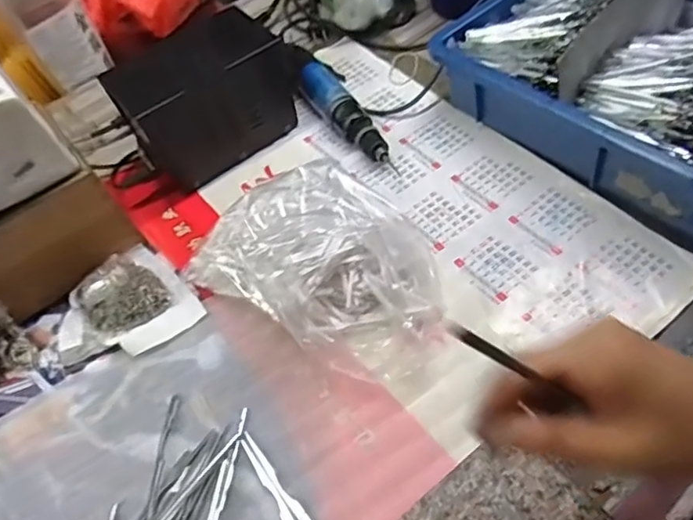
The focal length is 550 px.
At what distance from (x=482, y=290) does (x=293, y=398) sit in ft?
0.618

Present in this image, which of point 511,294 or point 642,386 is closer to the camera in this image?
point 642,386

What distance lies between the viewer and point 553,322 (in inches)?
17.37

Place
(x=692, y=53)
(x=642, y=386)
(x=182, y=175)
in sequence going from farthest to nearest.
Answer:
(x=182, y=175), (x=692, y=53), (x=642, y=386)

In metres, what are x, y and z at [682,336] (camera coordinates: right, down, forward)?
(0.274, 0.061, 0.410)

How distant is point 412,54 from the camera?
0.709m

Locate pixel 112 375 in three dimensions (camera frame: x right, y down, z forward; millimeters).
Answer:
(-200, 104, 504)

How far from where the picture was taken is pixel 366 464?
1.319 feet

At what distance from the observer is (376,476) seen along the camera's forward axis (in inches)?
15.50

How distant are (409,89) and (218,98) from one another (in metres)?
0.218

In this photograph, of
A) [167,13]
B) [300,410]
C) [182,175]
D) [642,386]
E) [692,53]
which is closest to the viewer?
[642,386]

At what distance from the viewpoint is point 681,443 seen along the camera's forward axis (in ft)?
0.668

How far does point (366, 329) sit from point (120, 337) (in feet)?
0.734

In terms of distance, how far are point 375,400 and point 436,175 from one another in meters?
0.259

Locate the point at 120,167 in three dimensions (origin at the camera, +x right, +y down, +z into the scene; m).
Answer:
(-0.239, -0.095, 0.651)

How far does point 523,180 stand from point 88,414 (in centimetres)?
45.3

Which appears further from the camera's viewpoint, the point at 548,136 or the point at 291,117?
the point at 291,117

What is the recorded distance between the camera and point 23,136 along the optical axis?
0.482 m

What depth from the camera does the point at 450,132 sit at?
2.014 feet

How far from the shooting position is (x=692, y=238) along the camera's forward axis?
0.450 metres

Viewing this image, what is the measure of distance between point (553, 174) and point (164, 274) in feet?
1.296

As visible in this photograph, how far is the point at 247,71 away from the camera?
603mm

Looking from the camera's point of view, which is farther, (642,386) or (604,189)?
(604,189)
